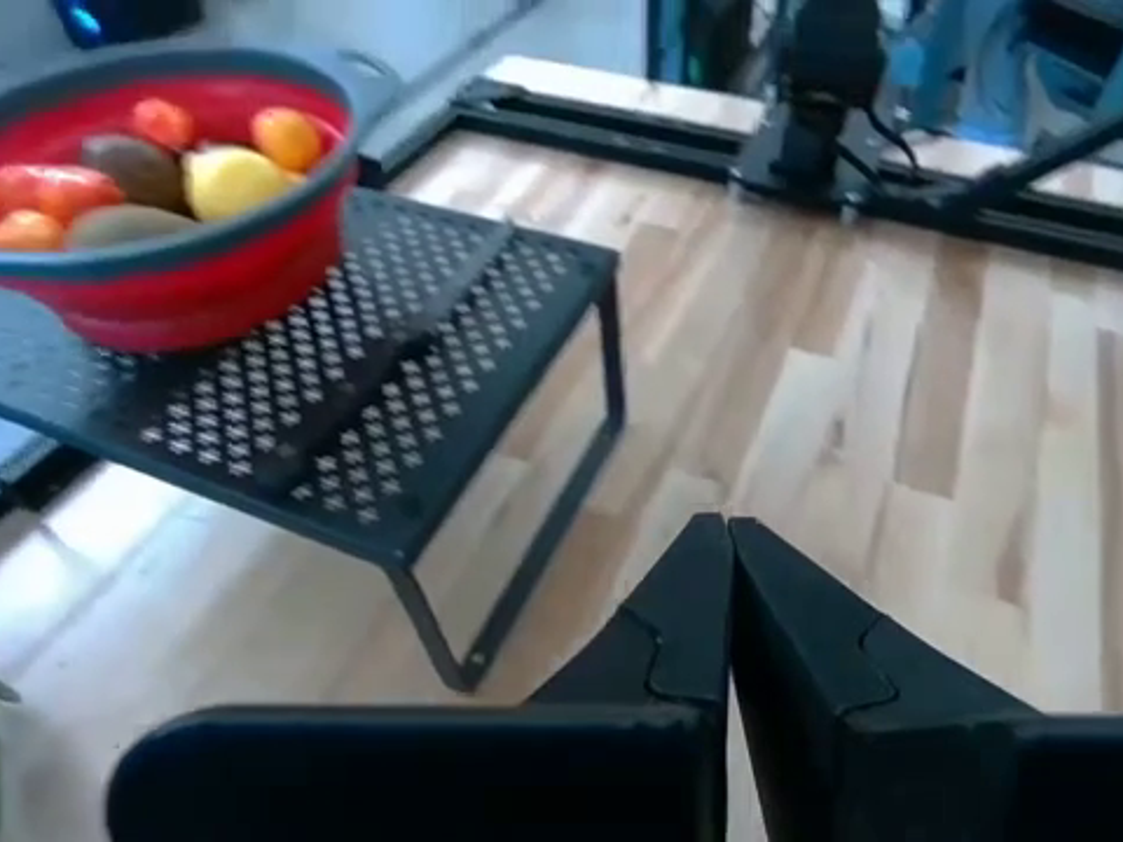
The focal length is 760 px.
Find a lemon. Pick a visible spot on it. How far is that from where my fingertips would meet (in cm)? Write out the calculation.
Where the fingertips would meet: pixel (718, 559), depth ≈ 11.0 cm
Lemon: pixel (235, 178), depth ≈ 33.6 cm
Forward = object depth − fingertip depth = 33.6 − 11.0 = 22.6 cm
Right of the fingertips ≈ -19.5 cm
Down from the fingertips ≈ -13.0 cm
Total distance = √(forward² + right² + down²) = √(22.6² + (-19.5)² + (-13.0)²) = 32.6 cm
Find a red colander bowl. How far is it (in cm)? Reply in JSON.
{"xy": [171, 293], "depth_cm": 31.4}
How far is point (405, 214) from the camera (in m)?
0.45
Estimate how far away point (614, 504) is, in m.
0.48
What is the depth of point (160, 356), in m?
0.36
